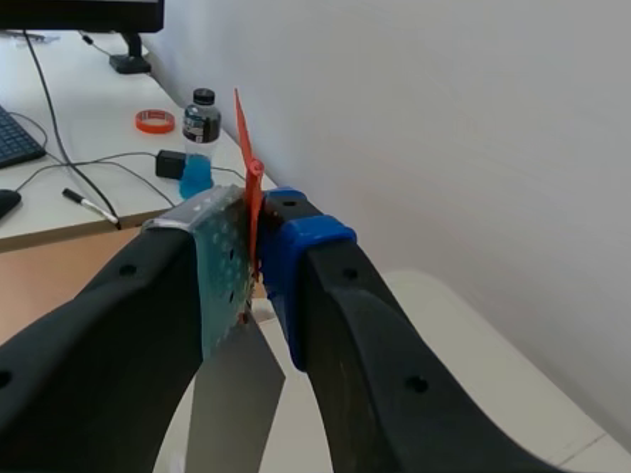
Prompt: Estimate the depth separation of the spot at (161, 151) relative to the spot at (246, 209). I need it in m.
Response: 1.028

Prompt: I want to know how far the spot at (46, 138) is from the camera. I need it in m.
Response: 1.197

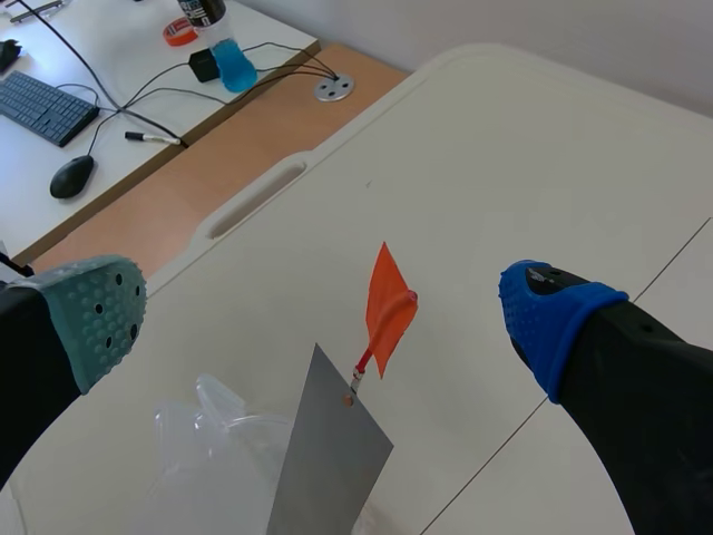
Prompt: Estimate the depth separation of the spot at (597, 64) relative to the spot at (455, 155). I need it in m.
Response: 0.147

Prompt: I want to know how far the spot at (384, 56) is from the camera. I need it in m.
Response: 0.806

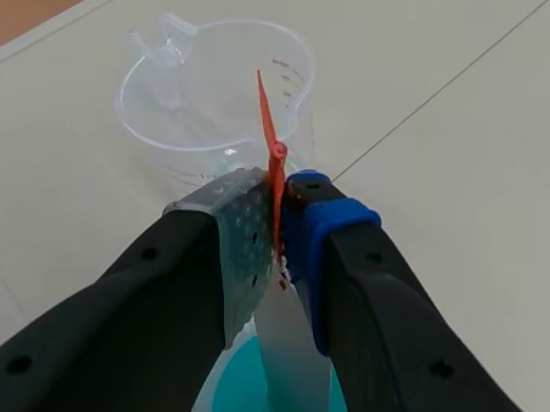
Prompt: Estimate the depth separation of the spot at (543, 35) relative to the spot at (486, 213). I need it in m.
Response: 0.068

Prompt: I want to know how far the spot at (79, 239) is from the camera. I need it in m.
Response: 0.336

